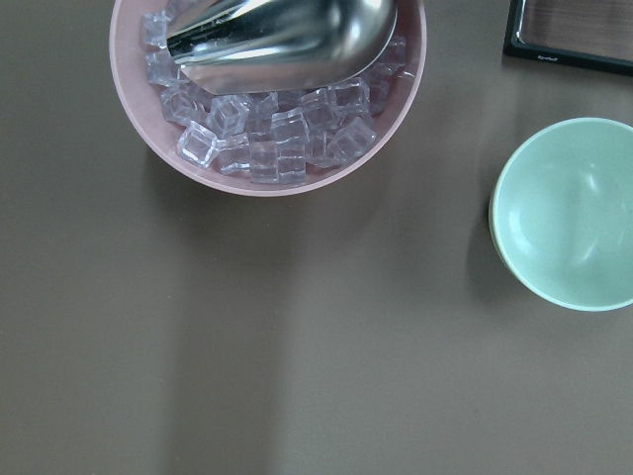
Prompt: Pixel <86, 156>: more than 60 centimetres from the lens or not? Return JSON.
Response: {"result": false}

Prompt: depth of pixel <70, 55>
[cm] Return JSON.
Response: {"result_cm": 39.0}

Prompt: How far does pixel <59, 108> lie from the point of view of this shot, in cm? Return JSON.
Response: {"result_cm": 38.8}

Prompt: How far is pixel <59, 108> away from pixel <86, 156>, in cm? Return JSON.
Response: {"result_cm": 4.8}

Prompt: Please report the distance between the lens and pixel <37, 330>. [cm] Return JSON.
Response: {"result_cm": 38.2}

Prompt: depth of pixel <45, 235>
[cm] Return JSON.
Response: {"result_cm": 38.5}

